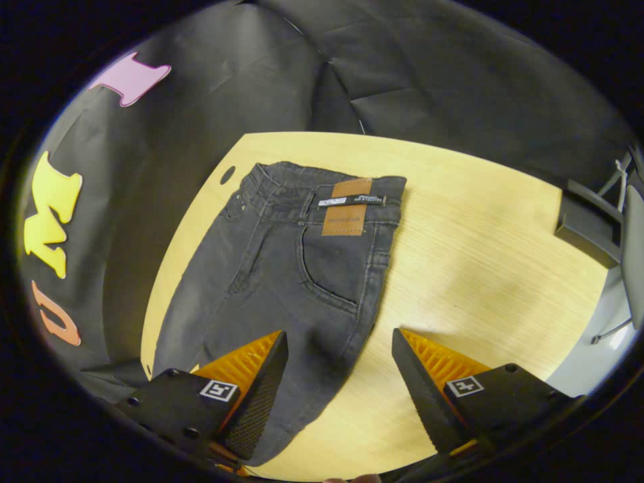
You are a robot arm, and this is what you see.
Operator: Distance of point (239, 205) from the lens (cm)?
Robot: 31.9 cm, roughly.
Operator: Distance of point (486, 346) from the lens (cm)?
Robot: 9.0 cm, roughly.
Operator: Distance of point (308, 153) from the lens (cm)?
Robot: 28.8 cm, roughly.
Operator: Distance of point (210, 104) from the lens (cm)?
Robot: 41.8 cm, roughly.
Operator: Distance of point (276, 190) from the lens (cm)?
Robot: 25.2 cm, roughly.
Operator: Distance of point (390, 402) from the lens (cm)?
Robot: 10.5 cm, roughly.
